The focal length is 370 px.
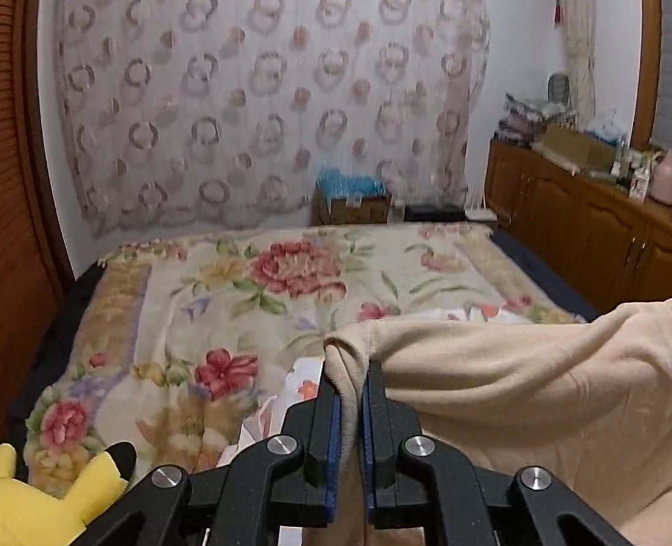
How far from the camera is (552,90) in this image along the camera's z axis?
1.741m

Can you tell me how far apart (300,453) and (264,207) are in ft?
6.014

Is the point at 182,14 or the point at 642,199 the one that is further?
the point at 182,14

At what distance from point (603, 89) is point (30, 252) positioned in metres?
2.444

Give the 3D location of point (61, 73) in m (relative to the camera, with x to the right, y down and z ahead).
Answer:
(-1.314, -0.954, 1.231)

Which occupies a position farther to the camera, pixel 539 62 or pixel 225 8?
pixel 539 62

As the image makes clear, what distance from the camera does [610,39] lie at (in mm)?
1255

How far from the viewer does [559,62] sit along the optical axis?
5.344 feet

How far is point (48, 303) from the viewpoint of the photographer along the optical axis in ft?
2.561

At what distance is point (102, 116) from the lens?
140.7cm

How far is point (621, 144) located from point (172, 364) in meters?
1.999

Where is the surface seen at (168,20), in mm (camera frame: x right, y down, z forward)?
(-762, -1134, 1283)

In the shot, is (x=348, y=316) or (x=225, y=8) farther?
(x=225, y=8)

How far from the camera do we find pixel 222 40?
1.399 metres

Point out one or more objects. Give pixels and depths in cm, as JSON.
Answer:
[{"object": "floral bed", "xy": [253, 299], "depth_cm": 89.8}]

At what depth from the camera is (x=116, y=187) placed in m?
1.589

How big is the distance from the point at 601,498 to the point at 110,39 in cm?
199.7

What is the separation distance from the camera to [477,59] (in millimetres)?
1647
